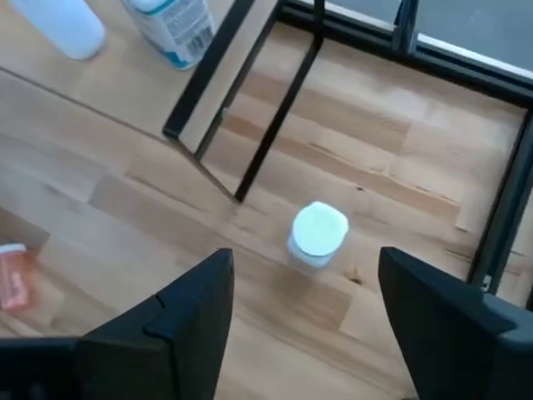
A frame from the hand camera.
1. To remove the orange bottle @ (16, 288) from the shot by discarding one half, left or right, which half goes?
left
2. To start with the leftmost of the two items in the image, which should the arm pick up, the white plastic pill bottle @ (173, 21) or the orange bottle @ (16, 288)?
the orange bottle
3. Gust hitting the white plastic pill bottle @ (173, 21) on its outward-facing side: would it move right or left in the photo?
right
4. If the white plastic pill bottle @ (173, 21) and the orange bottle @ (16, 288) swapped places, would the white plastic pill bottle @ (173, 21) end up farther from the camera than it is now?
yes
